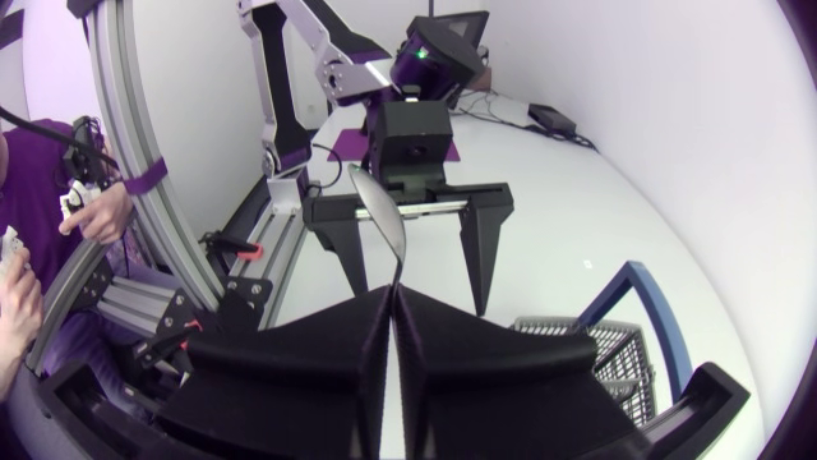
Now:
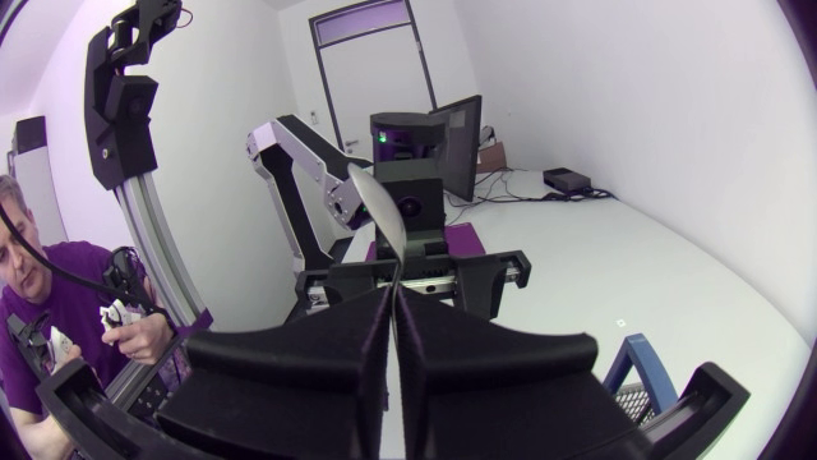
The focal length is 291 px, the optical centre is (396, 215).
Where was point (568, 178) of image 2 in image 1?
[554, 117]
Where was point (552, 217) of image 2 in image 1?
[532, 150]
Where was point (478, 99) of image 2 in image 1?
[484, 15]
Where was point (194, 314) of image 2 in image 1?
[149, 169]
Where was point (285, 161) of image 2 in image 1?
[277, 19]
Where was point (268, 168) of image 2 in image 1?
[258, 24]
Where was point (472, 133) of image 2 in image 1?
[470, 45]
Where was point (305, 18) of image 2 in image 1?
out of view
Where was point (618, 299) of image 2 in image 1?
[587, 242]
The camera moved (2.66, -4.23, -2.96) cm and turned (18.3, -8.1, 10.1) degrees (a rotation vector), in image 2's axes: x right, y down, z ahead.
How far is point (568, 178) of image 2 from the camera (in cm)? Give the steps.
In image 1: (554, 117)
Lens distortion: too large to triangulate
Depth by eye ~ 101.1 cm
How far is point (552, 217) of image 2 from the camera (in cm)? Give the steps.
In image 1: (532, 150)
Lens distortion: too large to triangulate
Depth by eye ~ 84.9 cm
